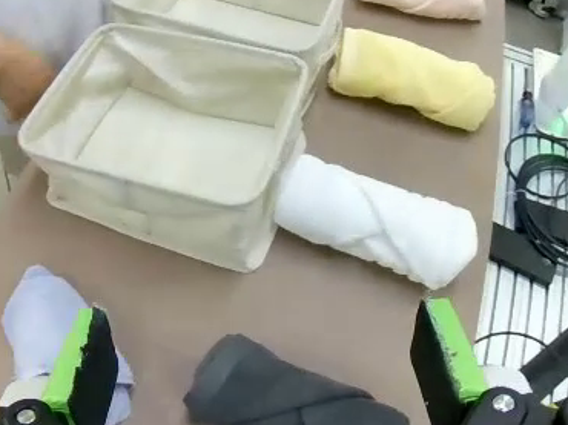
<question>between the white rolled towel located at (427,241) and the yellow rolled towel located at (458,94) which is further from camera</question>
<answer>yellow rolled towel</answer>
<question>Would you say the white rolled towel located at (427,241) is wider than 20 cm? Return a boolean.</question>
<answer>false</answer>
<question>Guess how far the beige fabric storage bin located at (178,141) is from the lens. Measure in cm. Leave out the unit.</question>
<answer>71</answer>
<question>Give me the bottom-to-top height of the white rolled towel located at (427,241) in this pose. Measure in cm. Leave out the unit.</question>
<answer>8</answer>
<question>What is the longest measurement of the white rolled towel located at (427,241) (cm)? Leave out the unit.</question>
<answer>22</answer>
